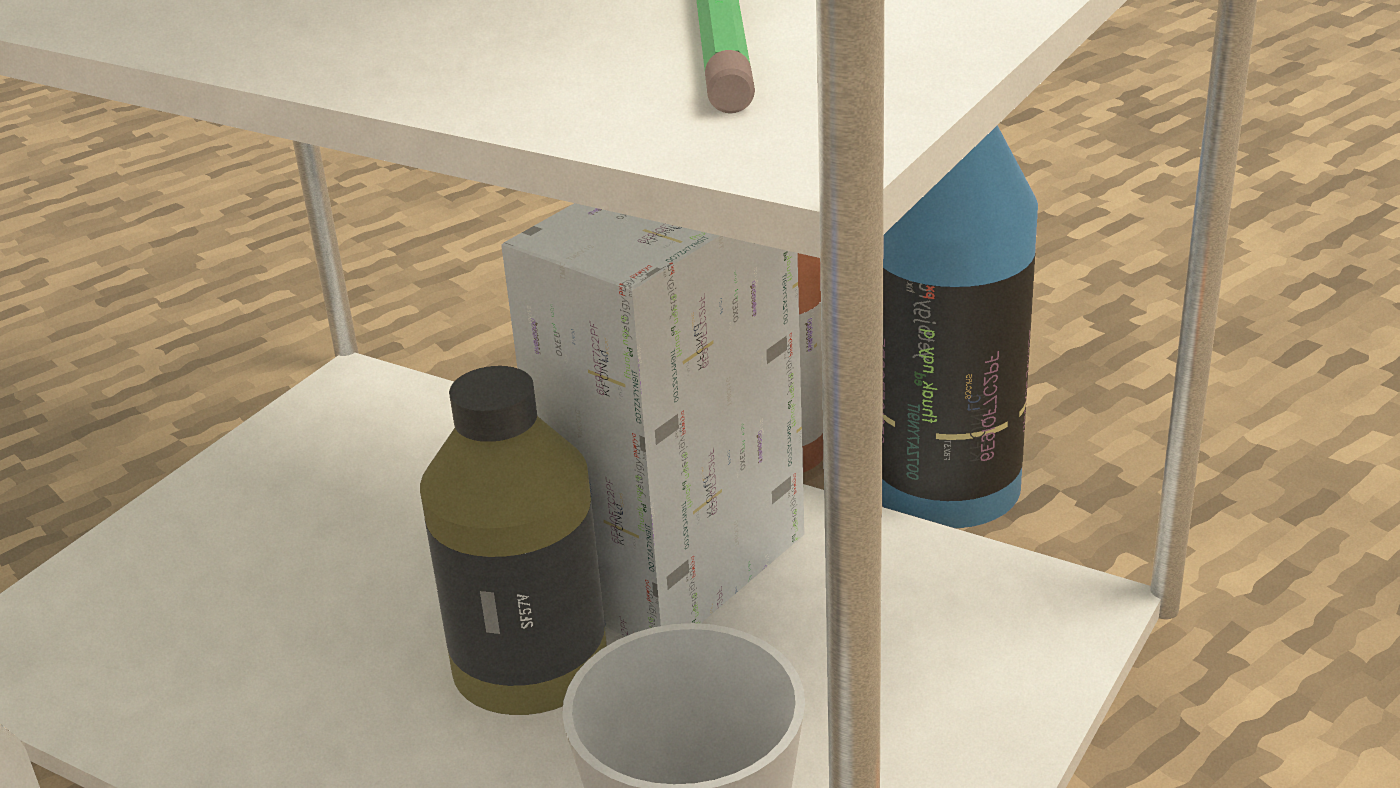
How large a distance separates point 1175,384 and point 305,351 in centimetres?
47.6

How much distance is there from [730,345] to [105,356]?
1.416 ft

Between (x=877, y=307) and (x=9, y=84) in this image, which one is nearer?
(x=877, y=307)

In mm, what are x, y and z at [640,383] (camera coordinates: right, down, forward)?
(-21, -4, 596)

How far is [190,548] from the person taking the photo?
741 mm

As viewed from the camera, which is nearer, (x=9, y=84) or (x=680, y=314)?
(x=680, y=314)

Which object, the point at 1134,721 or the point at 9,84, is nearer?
the point at 1134,721

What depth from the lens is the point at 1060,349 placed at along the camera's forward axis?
86.3 cm

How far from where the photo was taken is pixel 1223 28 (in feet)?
1.807

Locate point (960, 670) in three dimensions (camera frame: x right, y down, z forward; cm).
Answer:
(10.0, 10.7, 64.8)

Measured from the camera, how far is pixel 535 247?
0.605 metres

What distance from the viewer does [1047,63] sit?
1.314 ft

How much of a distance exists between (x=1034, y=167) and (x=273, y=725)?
610 millimetres

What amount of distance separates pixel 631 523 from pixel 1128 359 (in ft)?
1.084

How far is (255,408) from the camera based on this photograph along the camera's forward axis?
85.6cm

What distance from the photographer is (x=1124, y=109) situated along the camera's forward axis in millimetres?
1114

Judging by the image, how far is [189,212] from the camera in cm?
105.6
